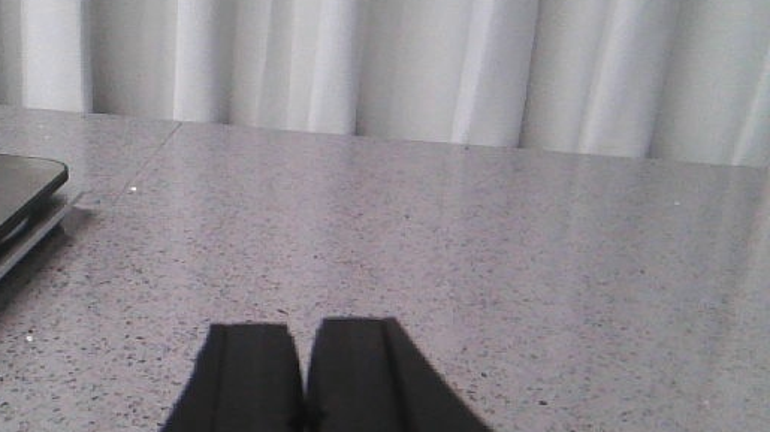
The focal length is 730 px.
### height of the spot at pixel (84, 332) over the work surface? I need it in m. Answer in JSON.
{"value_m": 0.000}

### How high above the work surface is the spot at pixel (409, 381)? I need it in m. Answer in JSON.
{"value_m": 0.138}

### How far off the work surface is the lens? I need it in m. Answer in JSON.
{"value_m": 0.188}

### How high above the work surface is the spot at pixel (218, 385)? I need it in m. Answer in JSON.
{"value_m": 0.135}

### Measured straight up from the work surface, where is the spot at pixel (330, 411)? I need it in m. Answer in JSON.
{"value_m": 0.135}

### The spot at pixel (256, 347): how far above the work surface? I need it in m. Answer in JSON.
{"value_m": 0.135}

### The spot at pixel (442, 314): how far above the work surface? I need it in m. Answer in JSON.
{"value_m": 0.000}

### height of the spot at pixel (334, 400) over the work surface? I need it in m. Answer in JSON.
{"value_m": 0.135}

